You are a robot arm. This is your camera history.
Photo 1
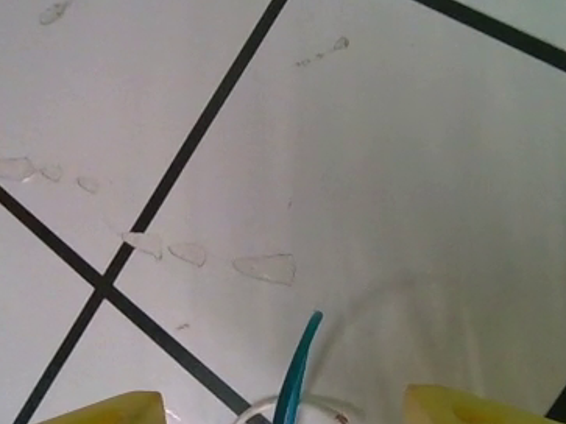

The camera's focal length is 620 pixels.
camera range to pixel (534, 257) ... 12.3 cm
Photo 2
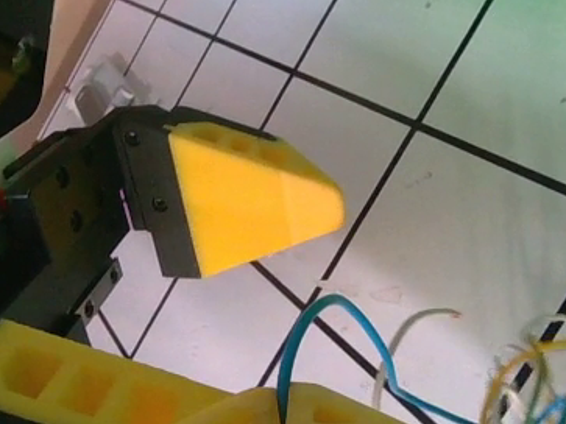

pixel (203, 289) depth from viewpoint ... 34.9 cm
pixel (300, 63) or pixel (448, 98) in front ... Pixel (448, 98)
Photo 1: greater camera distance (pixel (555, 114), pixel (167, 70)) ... Pixel (167, 70)
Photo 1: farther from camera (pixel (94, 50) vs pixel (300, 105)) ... Pixel (94, 50)
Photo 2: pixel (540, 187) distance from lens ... 23.2 cm
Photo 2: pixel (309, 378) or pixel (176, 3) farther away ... Pixel (176, 3)
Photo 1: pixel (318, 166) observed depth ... 14.1 cm
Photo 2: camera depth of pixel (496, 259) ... 23.6 cm
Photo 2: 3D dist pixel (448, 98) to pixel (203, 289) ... 16.9 cm
